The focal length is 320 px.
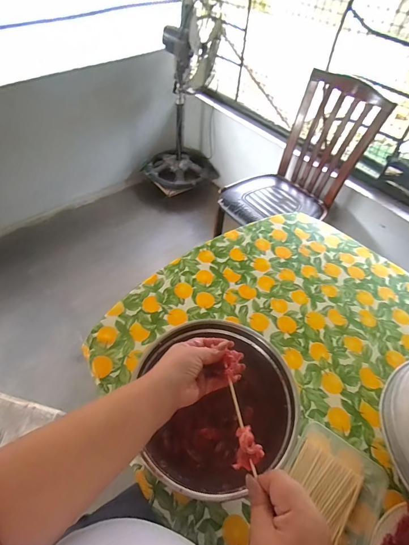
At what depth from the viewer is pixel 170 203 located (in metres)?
2.063

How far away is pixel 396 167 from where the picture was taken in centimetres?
141.1

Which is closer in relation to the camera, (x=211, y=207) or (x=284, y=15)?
(x=284, y=15)

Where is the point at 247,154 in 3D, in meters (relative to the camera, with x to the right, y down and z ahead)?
(0.265, -0.721, 1.932)

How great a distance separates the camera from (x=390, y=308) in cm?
82.7

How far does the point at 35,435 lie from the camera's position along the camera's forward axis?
335 millimetres

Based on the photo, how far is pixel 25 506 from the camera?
29.2 cm

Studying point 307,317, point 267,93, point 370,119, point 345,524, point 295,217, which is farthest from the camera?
point 267,93

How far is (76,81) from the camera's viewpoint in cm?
162.3

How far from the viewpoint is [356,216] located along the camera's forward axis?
1.551 meters

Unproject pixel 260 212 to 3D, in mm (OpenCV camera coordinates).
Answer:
(256, -275, 1454)

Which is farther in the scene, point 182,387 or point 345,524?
point 345,524

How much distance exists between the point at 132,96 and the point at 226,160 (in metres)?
0.679

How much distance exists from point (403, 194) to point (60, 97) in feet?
5.763

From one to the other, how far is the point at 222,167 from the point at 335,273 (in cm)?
147.7

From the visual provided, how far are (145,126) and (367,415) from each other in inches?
75.92

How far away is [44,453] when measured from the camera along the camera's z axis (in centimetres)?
32.2

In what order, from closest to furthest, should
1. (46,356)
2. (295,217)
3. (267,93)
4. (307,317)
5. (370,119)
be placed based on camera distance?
(307,317), (295,217), (370,119), (46,356), (267,93)

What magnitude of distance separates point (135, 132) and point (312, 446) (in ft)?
6.402

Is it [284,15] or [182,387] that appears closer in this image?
[182,387]

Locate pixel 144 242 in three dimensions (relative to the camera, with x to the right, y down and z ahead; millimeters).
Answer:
(-365, -180, 1916)

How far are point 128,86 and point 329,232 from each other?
1464 mm

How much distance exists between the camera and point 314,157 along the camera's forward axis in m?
1.520
